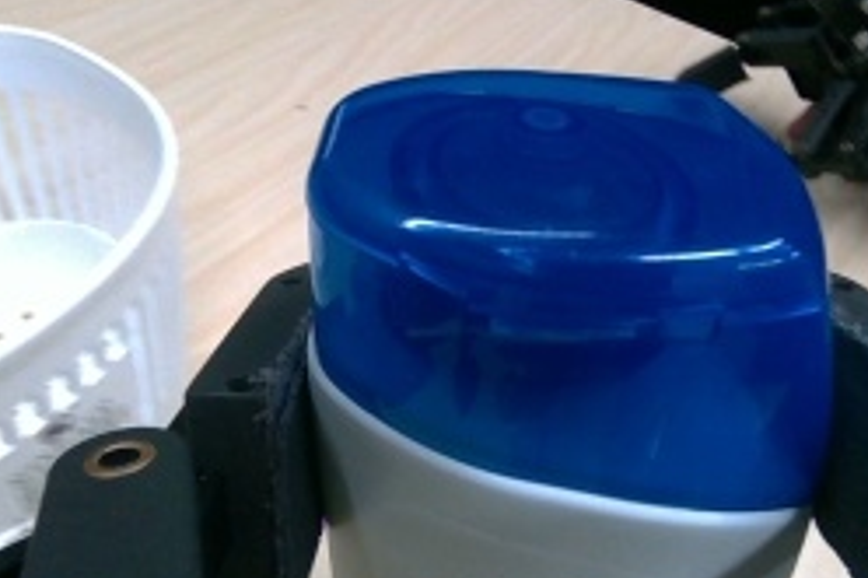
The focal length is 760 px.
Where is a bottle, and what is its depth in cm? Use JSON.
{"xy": [568, 338], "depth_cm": 6.5}
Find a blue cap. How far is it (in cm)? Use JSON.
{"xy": [568, 253], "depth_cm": 6.5}
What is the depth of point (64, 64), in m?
0.224
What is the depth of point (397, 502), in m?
0.074
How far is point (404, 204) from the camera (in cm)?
6.9
